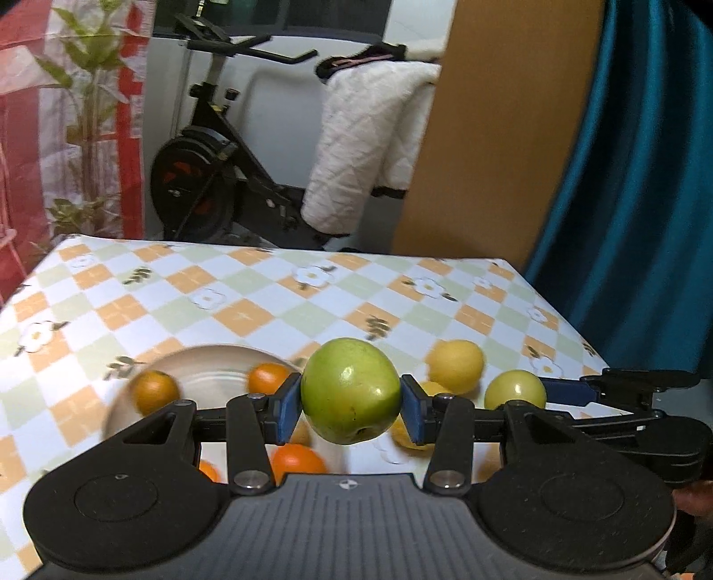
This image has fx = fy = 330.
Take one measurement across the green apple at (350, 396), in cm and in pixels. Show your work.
Physical size ~ 4.7 cm
Edge pixels: (345, 338), (355, 442)
Size in pixels = sqrt((355 - 345)**2 + (442 - 338)**2) = 104 px
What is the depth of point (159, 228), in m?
1.389
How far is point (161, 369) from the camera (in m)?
0.266
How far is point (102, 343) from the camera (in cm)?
29.3
